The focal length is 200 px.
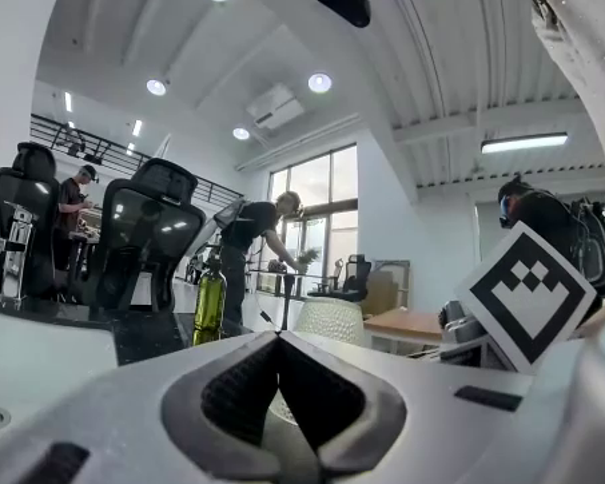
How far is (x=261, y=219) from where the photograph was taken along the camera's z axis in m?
1.441

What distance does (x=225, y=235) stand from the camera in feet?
4.422

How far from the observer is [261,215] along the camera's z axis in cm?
144.8

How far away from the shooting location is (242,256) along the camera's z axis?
136.9 centimetres
